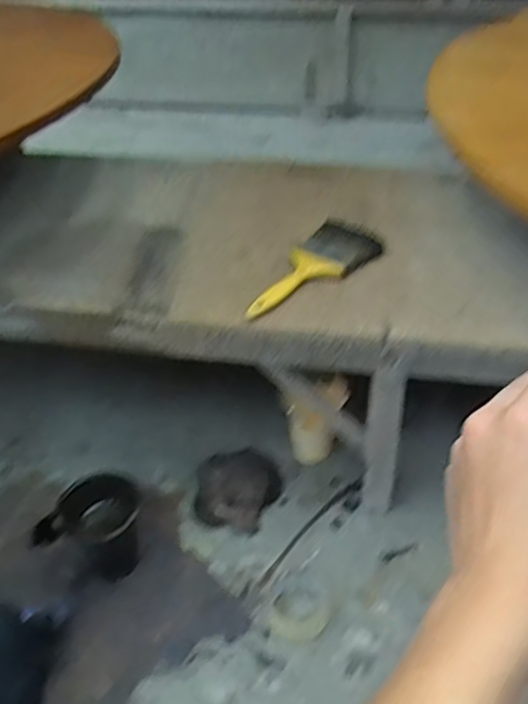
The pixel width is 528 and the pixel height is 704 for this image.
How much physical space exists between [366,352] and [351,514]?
12.67 inches

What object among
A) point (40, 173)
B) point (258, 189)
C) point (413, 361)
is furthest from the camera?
point (40, 173)

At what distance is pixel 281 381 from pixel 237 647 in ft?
1.179

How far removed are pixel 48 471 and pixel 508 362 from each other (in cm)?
78.6

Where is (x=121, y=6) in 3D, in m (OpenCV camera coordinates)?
(-0.493, -1.196, 2.250)

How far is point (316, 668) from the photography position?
0.863m

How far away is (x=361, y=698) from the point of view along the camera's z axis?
83.2 centimetres

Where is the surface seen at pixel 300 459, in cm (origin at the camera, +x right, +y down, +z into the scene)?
(6.4, 18.4, 112.7)

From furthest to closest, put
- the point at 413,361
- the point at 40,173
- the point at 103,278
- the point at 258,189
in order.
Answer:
the point at 40,173 > the point at 258,189 > the point at 103,278 > the point at 413,361

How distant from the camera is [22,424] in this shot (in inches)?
48.32

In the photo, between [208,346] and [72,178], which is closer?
[208,346]

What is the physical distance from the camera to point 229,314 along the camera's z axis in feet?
2.813

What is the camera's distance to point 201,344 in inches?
34.07

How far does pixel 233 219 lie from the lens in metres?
1.033

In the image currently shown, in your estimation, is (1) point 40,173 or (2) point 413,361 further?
(1) point 40,173

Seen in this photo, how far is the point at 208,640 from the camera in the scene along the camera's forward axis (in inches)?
35.01

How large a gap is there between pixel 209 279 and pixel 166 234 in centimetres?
16.6

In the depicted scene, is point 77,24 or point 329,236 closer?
point 329,236

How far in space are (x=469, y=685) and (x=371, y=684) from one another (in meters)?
0.654

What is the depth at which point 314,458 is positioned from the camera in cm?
111.7

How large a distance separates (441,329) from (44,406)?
763 mm

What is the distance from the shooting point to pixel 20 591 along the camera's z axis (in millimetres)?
910

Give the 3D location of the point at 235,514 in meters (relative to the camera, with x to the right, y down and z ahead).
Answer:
(-0.045, 0.253, 1.019)
